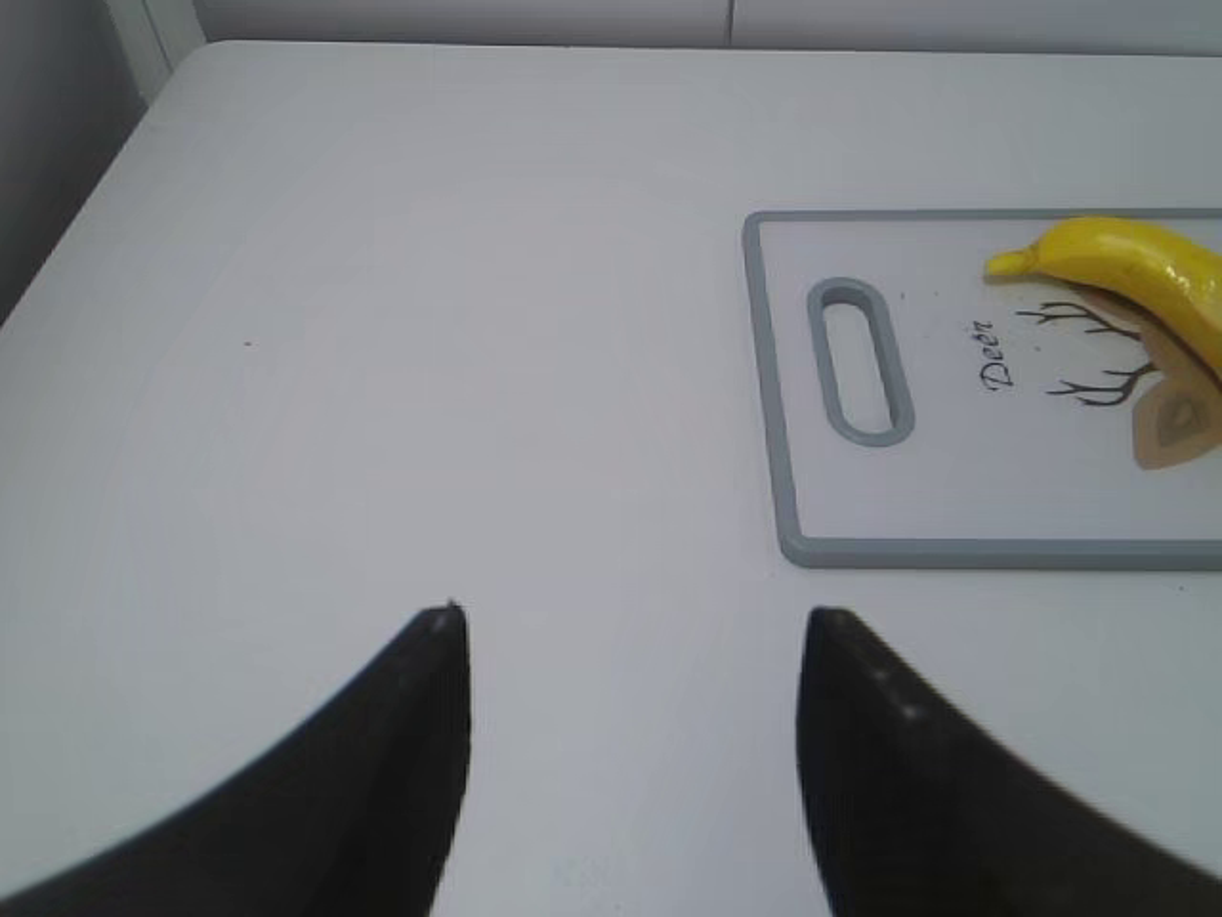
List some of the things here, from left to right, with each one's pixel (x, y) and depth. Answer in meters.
1. white cutting board: [995, 469]; 0.414 m
2. yellow banana: [1165, 274]; 0.452 m

